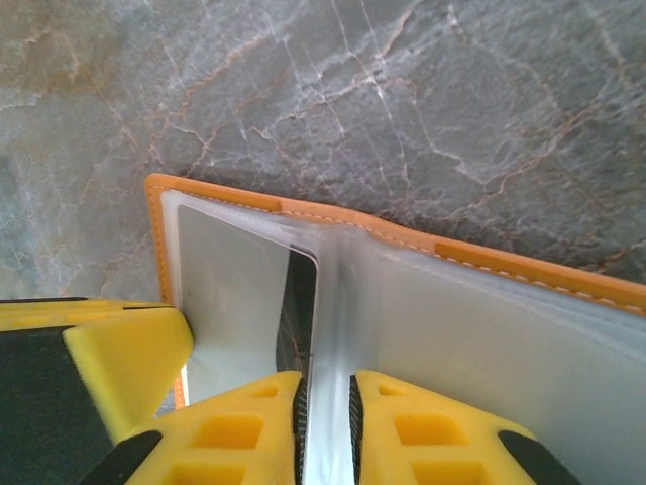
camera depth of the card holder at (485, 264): 7.3 cm.
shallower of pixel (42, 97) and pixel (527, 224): Pixel (527, 224).
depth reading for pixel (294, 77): 9.4 cm.
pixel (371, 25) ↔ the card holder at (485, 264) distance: 5.3 cm.
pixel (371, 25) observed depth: 8.1 cm.
